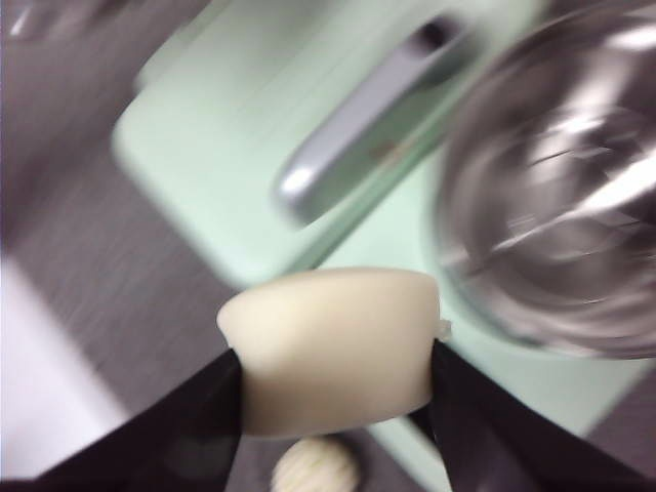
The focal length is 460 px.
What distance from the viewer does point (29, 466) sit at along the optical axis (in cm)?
36.7

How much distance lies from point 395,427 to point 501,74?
0.206 metres

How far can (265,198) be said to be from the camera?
28.1cm

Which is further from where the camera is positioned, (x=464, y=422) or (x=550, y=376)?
(x=550, y=376)

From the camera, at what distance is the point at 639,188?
0.765ft

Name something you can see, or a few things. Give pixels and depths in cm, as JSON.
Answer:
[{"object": "smooth bun", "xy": [334, 349], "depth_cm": 10.0}]

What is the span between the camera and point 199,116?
0.298 metres

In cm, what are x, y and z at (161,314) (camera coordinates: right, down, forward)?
(-14.0, 5.6, 37.3)

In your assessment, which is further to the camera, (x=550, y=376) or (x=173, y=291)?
(x=173, y=291)

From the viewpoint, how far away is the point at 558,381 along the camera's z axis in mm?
270

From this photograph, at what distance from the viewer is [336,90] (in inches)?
11.20

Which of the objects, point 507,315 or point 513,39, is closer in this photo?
point 507,315

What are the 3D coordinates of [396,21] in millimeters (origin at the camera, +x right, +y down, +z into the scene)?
(37, -138, 287)

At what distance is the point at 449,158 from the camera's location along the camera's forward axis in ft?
0.717

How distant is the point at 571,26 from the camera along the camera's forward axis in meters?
0.210

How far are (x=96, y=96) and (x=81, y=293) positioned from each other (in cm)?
17.7

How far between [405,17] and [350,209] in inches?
4.85
